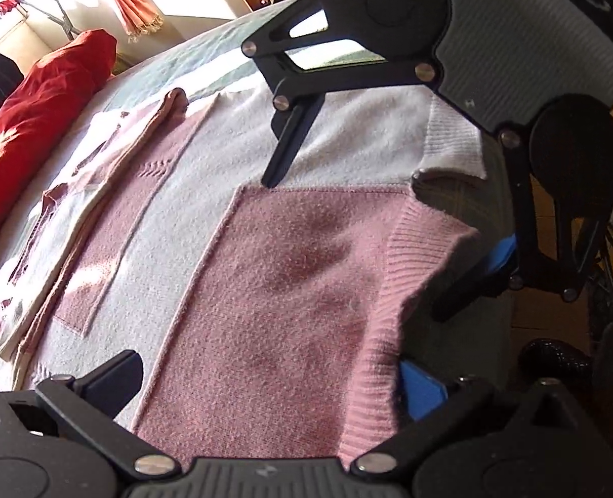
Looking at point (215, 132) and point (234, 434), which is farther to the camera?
point (215, 132)

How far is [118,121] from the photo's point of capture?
1.634ft

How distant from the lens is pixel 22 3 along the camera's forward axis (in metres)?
1.508

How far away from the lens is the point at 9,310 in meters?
0.334

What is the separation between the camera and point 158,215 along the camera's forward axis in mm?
295

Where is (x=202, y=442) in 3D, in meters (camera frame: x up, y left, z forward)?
(-0.101, 0.052, 0.171)

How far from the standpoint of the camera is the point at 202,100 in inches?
15.43

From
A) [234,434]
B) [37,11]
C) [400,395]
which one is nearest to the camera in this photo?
[400,395]

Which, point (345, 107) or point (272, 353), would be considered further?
point (345, 107)

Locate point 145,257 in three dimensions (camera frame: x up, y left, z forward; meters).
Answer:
(-0.006, 0.125, 0.274)

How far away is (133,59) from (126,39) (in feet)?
0.523

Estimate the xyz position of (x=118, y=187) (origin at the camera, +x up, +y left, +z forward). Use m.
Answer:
(0.069, 0.200, 0.364)

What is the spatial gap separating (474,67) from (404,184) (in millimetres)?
107

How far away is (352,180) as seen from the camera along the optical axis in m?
0.234

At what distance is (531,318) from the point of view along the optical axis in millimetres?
644

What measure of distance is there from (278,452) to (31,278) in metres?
0.358

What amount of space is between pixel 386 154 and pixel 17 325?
37.4 centimetres

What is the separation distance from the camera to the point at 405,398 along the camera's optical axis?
126 millimetres

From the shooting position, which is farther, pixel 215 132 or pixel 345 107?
pixel 215 132

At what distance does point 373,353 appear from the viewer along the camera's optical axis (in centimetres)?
14.9

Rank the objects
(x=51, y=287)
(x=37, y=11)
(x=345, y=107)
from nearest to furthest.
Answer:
(x=345, y=107)
(x=51, y=287)
(x=37, y=11)

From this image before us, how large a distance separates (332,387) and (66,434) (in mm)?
122

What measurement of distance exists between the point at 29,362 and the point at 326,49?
17.09 inches
